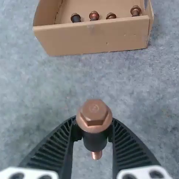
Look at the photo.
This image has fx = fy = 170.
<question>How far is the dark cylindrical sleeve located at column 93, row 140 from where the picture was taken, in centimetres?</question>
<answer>About 11.8 cm.</answer>
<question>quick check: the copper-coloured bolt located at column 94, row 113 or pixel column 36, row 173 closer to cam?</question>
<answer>Looks like pixel column 36, row 173.</answer>
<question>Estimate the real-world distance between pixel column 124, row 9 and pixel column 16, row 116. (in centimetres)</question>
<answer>Around 29.4 cm.</answer>
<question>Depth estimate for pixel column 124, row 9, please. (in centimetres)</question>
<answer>Approximately 35.1 cm.</answer>
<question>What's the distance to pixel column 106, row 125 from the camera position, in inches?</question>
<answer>Close to 4.4 in.</answer>
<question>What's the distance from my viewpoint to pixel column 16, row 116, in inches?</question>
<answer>It's roughly 11.3 in from the lens.</answer>
